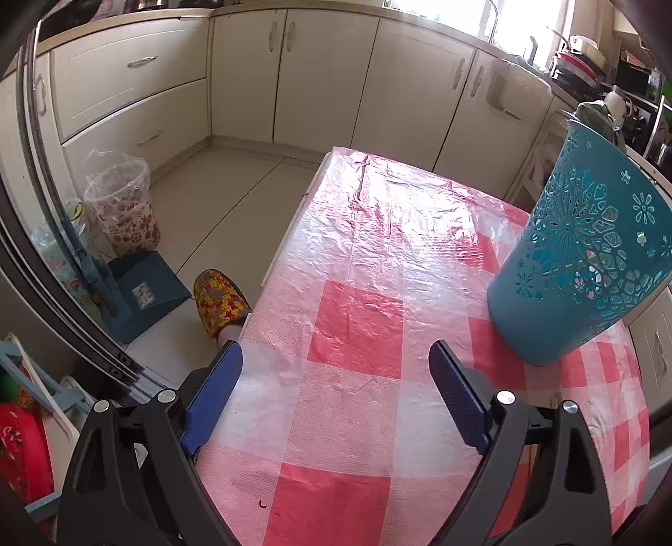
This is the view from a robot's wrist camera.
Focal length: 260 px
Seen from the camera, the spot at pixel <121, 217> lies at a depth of 51.0 cm.
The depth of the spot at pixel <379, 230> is 21.5 cm.
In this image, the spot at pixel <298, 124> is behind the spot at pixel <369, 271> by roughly 82.8 cm.
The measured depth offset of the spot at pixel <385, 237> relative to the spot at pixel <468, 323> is 4.0 cm.
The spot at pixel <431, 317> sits 16.9 cm from the camera.
